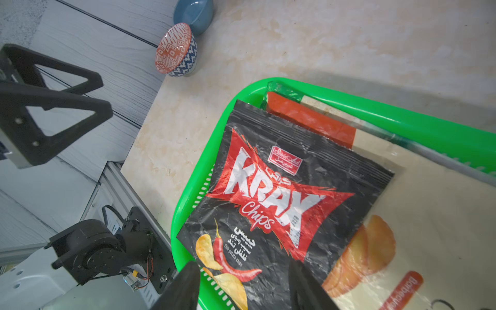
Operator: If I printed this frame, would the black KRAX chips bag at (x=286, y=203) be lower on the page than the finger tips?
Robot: No.
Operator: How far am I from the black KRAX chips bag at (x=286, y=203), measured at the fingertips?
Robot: 4in.
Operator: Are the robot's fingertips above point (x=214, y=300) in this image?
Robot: Yes.
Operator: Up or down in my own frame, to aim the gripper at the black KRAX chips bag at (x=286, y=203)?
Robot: Down.
